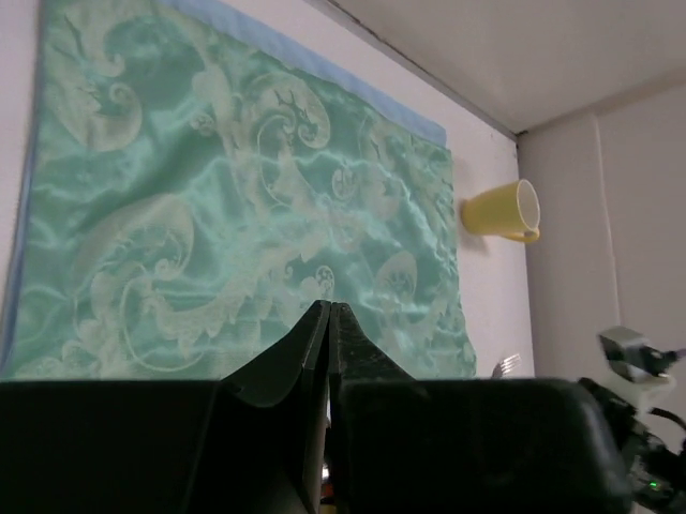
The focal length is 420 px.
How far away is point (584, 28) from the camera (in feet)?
2.049

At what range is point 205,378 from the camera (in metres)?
0.351

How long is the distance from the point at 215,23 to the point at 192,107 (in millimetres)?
100

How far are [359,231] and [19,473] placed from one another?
18.85 inches

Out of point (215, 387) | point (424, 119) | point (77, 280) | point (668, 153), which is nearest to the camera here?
point (215, 387)

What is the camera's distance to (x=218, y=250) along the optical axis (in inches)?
14.80

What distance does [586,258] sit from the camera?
83.5 cm

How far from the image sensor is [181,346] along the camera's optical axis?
1.129 feet

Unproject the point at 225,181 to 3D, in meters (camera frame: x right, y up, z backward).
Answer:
(-0.112, 0.076, -0.389)

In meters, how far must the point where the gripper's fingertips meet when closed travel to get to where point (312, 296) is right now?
0.300

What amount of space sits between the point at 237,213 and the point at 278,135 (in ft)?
0.334

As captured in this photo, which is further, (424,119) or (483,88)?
(483,88)

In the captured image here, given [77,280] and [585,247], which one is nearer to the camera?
[77,280]

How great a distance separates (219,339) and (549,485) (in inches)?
14.40

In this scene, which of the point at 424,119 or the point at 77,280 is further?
the point at 424,119

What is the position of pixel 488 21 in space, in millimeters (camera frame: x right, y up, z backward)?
(207, 351, -603)

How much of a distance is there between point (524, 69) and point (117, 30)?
25.17 inches

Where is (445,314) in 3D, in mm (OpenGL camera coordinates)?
(146, -75, -615)

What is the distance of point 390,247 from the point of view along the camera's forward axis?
1.779 ft

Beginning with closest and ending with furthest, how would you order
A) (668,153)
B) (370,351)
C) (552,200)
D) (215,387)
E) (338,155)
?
(215,387), (370,351), (338,155), (668,153), (552,200)

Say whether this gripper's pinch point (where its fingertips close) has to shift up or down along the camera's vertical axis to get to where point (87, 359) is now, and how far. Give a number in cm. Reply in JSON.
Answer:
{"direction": "down", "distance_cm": 5.2}

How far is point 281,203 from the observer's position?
43.1 cm

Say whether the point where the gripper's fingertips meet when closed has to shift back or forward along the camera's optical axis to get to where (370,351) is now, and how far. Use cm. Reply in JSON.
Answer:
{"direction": "back", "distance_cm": 5.4}

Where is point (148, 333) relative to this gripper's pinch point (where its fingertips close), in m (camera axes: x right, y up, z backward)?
(-0.149, -0.039, -0.178)

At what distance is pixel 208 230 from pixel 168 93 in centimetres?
12.3

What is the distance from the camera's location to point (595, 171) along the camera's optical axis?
84.1cm

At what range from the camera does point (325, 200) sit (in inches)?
18.54
